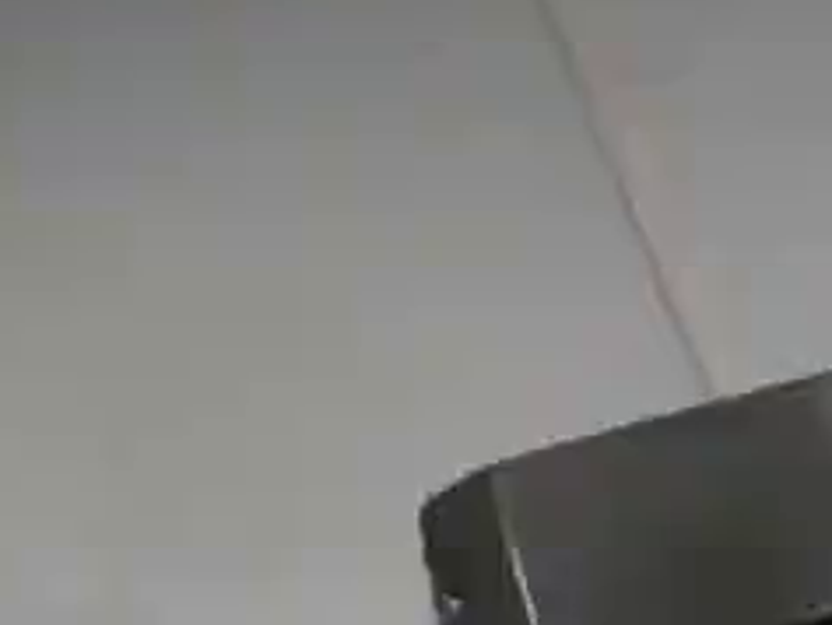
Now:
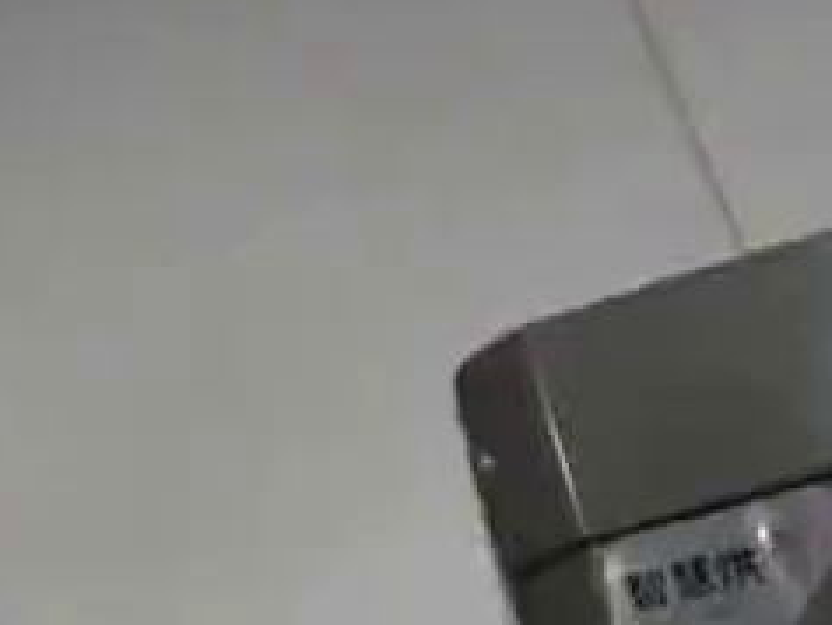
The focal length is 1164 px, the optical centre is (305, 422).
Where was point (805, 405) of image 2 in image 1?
[778, 554]
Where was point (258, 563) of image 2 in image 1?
out of view
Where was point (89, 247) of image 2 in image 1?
[57, 362]
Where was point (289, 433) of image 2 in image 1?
[251, 557]
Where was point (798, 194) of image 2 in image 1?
[760, 338]
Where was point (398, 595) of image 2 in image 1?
out of view
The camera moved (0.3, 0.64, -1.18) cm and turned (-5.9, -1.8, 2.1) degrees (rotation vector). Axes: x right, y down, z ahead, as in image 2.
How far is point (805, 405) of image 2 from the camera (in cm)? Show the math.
In image 1: (778, 554)
Lens distortion: small
Without the rotation = (778, 554) rotated by (5.9, 1.8, -2.1) degrees = (821, 416)
Shift in x = 821 − 805 = 16 px
Pixels from centre = 821 − 305 = 516 px
Depth = (focal length × move right − pixels from centre × move ahead) / shift = (1164 × 0.3 − 516 × (-1.18)) / 16 = (349.2 − (-608.88)) / 16 = 958.08 / 16 = 59.9 cm
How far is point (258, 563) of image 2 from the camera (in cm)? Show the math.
In image 1: out of view, so can't triangulate
Estimated depth ≈ 153.5 cm
